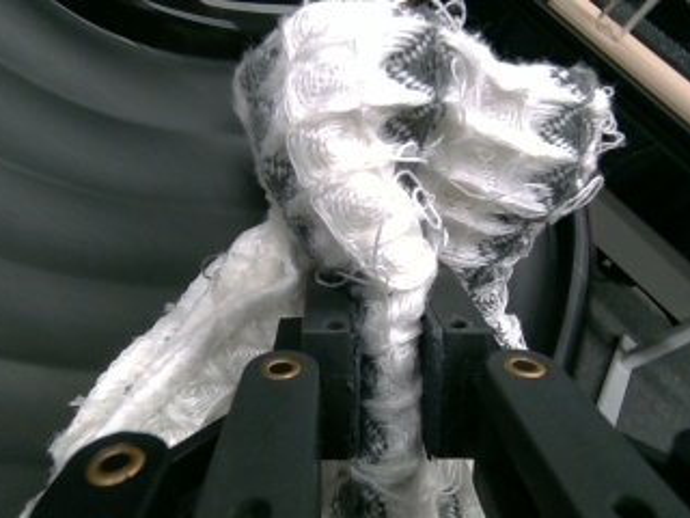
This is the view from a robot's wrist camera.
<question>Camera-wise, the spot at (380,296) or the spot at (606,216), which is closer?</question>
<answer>The spot at (380,296) is closest.</answer>
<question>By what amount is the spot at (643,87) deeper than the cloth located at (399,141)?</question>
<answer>It's 70.3 cm farther away.</answer>
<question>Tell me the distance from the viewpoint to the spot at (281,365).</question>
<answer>The spot at (281,365) sits about 7.3 cm away.</answer>
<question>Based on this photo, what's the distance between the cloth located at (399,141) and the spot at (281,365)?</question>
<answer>Close to 4.7 cm.</answer>
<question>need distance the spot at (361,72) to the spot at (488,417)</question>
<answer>About 6.2 cm, straight-line.</answer>
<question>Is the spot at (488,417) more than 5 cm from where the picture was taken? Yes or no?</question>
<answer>yes</answer>
